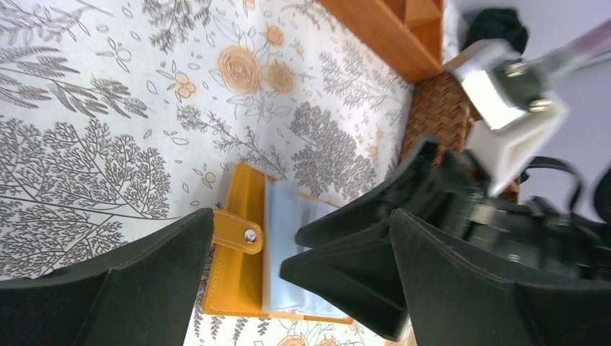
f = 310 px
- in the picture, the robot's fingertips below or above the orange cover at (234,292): Above
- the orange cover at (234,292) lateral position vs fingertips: Left by 1.8 inches
